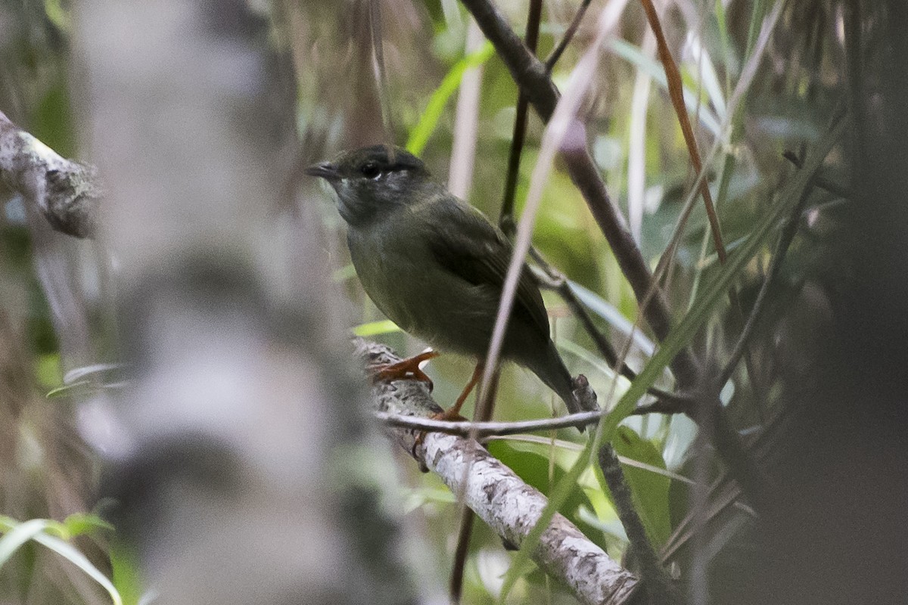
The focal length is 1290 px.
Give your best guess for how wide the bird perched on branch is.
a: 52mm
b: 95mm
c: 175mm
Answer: a
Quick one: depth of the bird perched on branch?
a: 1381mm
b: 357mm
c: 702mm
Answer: b
